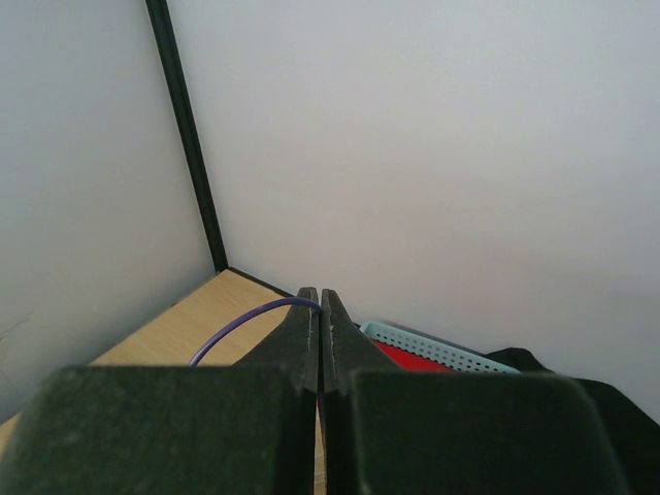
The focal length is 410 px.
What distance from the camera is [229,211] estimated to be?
39.93 inches

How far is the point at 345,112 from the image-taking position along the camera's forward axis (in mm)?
658

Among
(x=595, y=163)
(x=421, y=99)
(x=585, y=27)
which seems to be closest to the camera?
(x=585, y=27)

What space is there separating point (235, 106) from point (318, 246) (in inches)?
13.03

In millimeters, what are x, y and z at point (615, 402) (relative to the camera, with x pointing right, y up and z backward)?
(435, -235, -615)

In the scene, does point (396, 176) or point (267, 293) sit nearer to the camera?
point (396, 176)

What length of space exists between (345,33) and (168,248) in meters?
0.672

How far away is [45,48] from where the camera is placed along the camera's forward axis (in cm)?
67.8

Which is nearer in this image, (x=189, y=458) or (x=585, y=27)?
(x=189, y=458)

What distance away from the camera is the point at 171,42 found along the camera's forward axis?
2.676 ft

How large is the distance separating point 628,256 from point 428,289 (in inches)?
12.54

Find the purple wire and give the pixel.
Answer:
(241, 321)

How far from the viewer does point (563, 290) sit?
1.968 ft

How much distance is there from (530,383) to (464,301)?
2.384ft

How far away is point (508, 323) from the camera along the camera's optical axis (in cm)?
69.1

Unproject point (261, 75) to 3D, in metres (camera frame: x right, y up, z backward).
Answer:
(-0.127, 0.312, -0.722)

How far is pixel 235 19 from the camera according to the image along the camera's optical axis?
0.692 m

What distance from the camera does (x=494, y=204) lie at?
0.592 meters
